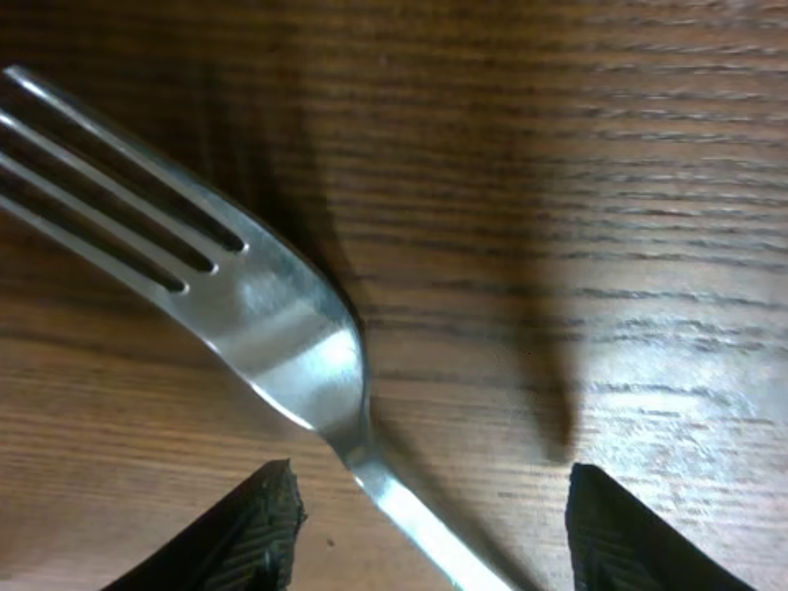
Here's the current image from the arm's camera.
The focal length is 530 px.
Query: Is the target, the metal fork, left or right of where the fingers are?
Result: Left.
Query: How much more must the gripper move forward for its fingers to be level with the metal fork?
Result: 0.8 centimetres.
